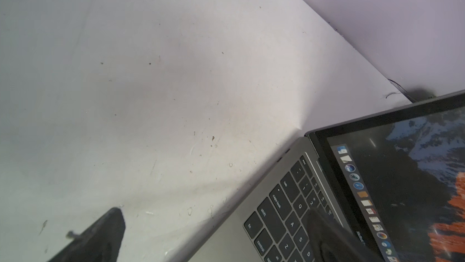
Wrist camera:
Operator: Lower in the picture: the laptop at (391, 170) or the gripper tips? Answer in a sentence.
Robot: The gripper tips are lower in the picture.
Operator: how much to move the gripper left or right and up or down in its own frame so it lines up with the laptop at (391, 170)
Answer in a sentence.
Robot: Move 17.5 cm right and 4.4 cm down.
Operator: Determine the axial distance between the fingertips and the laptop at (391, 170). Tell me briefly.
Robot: Something like 8.1 cm.
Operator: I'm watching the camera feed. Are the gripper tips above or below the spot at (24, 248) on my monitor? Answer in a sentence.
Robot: In the 2D image, the gripper tips are above the spot at (24, 248).
